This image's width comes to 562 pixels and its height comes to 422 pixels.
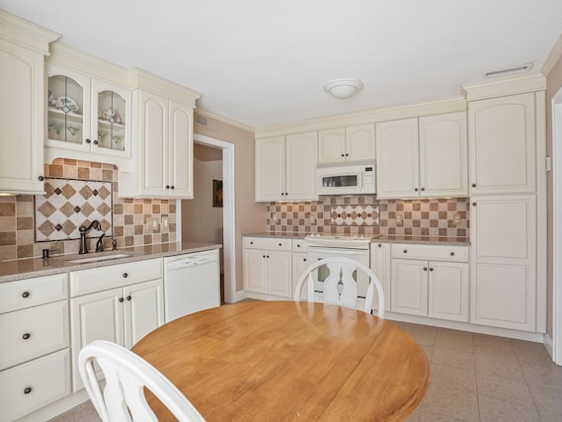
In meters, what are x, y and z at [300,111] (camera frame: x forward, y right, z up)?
(3.83, 0.25, 1.22)

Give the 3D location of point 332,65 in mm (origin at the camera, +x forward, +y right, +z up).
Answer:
(2620, 435, 1223)

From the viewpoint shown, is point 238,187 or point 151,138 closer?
point 151,138

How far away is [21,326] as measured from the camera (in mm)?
1829

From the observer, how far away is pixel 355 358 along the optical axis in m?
1.05

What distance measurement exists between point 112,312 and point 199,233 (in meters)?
3.56

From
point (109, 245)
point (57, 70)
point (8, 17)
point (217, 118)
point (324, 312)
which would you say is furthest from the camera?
point (217, 118)

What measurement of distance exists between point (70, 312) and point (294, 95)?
2698mm

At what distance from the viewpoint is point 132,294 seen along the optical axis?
95.4 inches

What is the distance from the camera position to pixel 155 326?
2.60 meters

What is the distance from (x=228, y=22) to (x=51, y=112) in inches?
56.9

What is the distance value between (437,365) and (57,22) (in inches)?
145

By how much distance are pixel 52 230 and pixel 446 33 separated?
3.24 metres

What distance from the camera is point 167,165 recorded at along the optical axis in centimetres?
304

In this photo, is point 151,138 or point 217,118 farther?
point 217,118

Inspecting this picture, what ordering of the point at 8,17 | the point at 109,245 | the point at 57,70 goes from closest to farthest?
1. the point at 8,17
2. the point at 57,70
3. the point at 109,245

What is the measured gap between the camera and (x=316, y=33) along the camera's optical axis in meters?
2.14

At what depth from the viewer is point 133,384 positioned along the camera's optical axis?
651 mm

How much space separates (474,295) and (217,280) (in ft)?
8.45

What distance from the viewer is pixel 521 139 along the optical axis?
2797mm

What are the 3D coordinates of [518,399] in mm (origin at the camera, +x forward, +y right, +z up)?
(2004, 1562, -1241)

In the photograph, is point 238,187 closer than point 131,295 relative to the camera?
No

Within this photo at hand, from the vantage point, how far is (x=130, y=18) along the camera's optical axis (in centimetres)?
202
